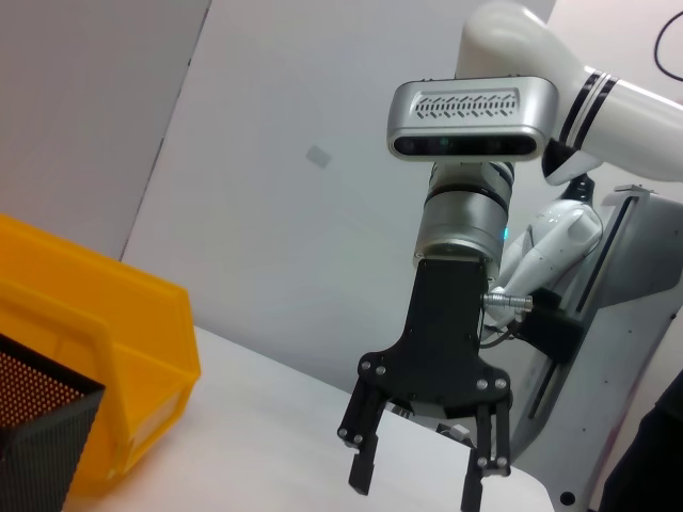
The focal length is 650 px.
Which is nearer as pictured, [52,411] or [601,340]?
[52,411]

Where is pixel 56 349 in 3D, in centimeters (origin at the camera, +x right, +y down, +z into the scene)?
(-16.4, 5.4, 38.8)

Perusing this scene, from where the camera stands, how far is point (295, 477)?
0.547m

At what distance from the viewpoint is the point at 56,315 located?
1.248 ft

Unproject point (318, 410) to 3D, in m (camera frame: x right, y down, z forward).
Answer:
(-0.017, 0.166, 0.713)

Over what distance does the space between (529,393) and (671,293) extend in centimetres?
49.8

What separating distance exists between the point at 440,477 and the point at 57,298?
40.5 cm

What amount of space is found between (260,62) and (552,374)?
4.829 ft

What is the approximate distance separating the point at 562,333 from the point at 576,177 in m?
0.508

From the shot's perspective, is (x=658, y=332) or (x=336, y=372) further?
(x=658, y=332)

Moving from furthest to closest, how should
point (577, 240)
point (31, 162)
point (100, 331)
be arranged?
point (577, 240) → point (31, 162) → point (100, 331)

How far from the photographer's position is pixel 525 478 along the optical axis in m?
0.752

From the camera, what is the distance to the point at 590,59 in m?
2.253

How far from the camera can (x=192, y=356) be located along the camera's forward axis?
0.518 metres

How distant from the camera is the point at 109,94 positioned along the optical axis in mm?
700

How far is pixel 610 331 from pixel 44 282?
175.5 cm

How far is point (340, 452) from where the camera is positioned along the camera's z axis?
0.629 metres

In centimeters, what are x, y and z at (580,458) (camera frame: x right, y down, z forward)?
(73.3, 59.8, 196.3)

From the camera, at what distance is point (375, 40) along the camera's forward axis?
80.4cm

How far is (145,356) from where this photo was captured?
1.682 feet

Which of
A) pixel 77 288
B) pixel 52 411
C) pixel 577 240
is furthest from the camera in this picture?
pixel 577 240

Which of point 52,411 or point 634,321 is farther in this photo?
point 634,321

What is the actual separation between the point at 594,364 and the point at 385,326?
4.288ft
